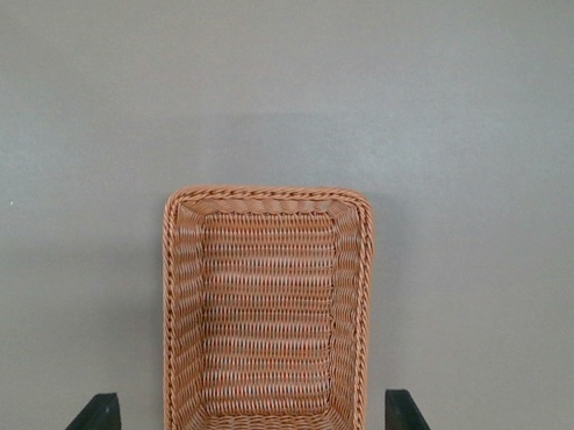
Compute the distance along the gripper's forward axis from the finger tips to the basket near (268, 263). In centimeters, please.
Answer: About 42cm along the axis.
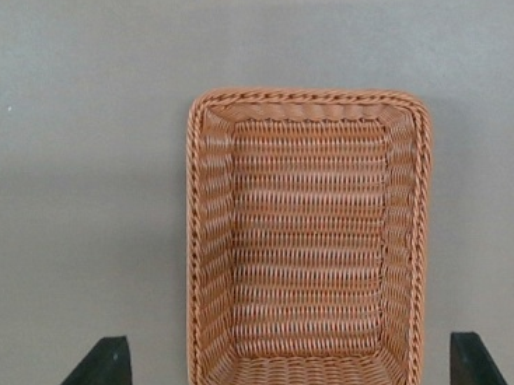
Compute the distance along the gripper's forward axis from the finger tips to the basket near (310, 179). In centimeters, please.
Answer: About 44cm along the axis.
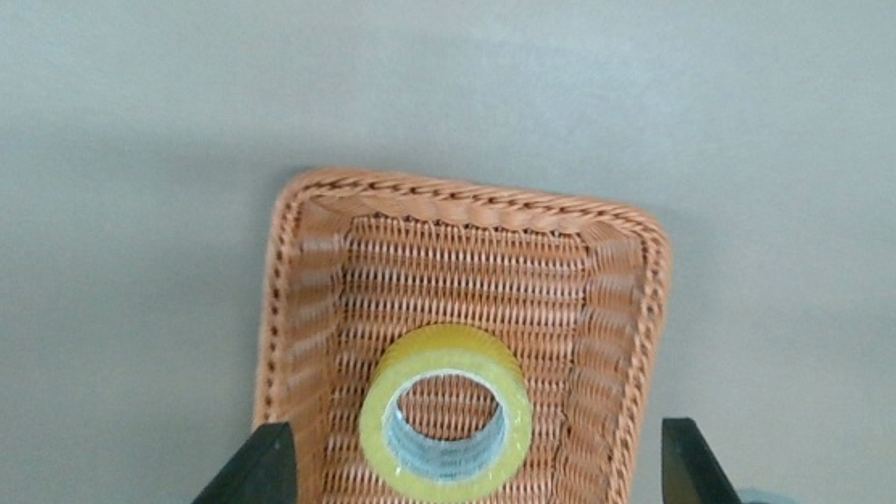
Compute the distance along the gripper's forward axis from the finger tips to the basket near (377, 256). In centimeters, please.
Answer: About 27cm along the axis.
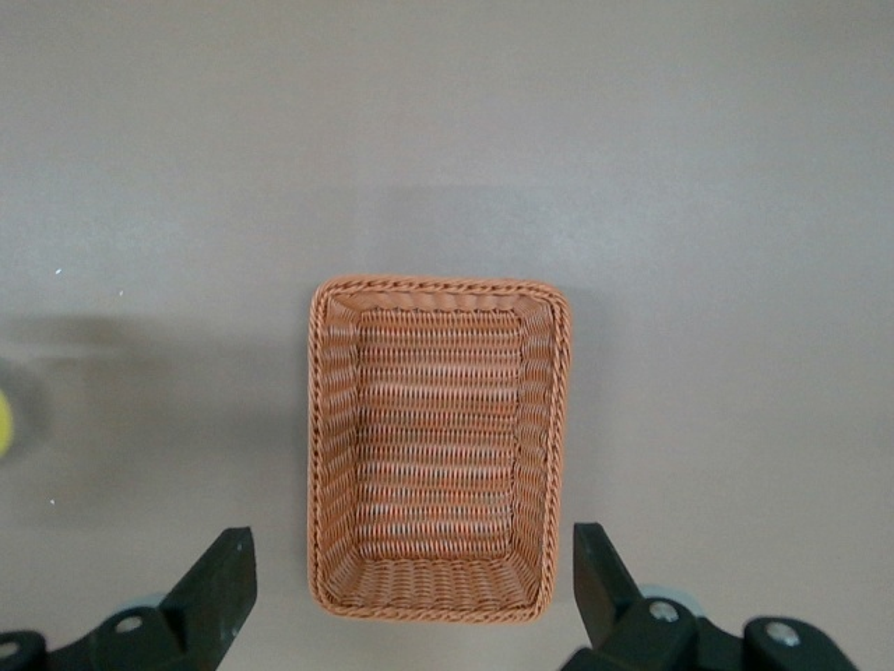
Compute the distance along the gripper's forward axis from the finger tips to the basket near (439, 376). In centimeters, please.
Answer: About 40cm along the axis.
